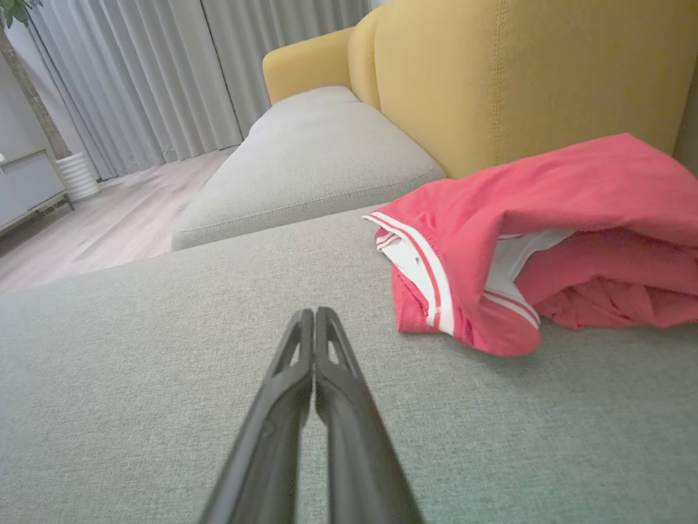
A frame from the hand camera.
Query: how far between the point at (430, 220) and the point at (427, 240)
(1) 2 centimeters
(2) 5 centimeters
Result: (1) 2 centimeters
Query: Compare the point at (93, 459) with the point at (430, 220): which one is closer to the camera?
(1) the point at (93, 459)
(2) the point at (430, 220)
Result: (1) the point at (93, 459)
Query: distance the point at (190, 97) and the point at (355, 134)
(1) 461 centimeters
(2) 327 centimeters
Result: (2) 327 centimeters
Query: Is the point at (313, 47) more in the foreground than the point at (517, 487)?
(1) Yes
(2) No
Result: (2) No
